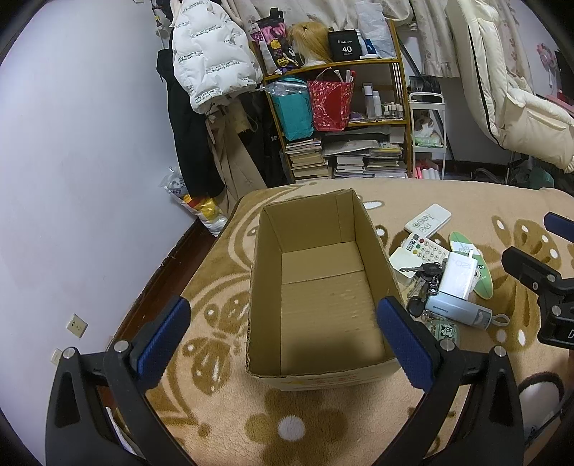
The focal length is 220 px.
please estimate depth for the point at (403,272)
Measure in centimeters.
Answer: About 29.1 cm.
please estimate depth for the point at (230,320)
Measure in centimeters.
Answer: About 34.0 cm.
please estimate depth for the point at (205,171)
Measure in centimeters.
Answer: About 101.6 cm.
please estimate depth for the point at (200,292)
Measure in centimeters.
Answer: About 40.7 cm.
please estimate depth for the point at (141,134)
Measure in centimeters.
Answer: About 89.1 cm.
